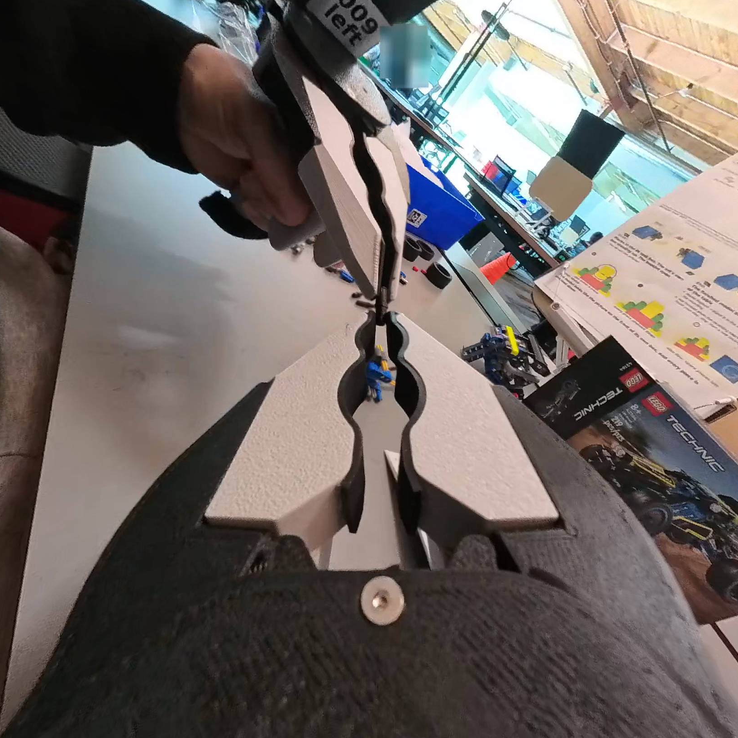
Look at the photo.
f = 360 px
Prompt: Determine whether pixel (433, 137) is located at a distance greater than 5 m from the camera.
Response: no

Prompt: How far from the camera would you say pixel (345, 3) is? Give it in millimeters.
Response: about 174 mm

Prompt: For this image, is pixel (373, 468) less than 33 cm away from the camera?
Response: yes

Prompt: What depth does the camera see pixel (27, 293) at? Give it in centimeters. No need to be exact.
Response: about 24 cm

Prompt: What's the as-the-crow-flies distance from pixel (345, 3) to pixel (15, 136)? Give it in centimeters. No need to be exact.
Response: about 30 cm

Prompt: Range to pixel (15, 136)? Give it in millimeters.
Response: about 295 mm

